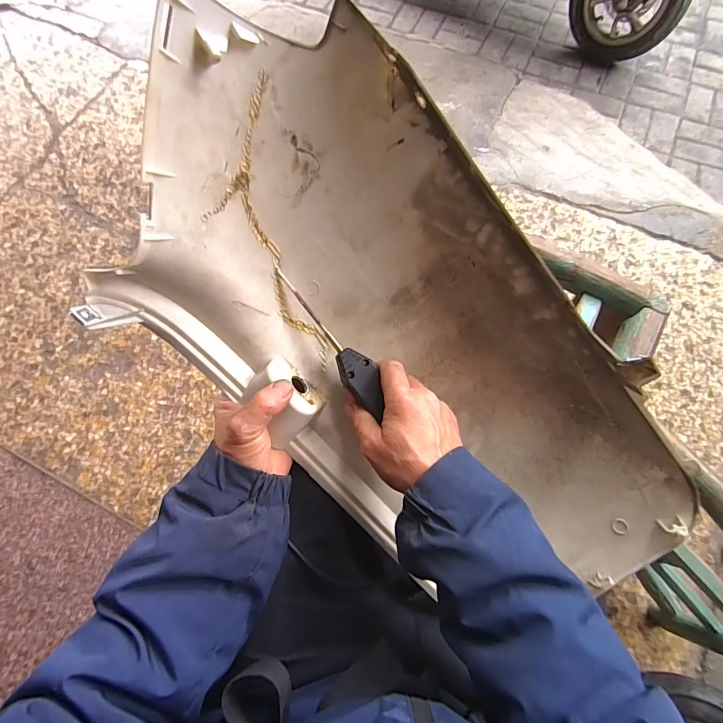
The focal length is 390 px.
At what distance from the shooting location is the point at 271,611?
363 millimetres

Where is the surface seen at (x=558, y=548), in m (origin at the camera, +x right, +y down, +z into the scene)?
(0.216, 0.202, 0.423)

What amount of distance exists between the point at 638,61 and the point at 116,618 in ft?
7.41

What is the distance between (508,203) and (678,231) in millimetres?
482

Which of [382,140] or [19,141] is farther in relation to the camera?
[19,141]

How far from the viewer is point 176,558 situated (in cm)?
30.1

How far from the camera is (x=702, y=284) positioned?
3.239 feet

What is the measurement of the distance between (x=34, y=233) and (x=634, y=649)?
1.84m

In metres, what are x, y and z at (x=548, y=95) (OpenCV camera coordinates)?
(0.713, -1.011, 1.367)

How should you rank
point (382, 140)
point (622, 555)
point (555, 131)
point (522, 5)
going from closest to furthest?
1. point (382, 140)
2. point (622, 555)
3. point (555, 131)
4. point (522, 5)

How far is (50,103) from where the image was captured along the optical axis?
1.33 m

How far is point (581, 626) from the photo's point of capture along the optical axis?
25.6 cm

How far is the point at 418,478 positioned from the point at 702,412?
0.98m

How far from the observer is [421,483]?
0.30 m

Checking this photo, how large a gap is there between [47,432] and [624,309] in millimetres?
1249

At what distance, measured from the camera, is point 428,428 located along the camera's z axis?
1.065 ft

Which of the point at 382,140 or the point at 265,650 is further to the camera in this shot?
the point at 265,650

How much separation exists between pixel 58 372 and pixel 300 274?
97.8cm

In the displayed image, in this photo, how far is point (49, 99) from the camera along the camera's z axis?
1.34 m

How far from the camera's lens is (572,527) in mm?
416

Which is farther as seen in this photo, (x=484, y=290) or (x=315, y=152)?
(x=484, y=290)

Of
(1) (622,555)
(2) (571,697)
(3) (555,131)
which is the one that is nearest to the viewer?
(2) (571,697)

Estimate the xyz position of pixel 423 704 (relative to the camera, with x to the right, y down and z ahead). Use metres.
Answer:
(0.041, 0.222, 0.263)
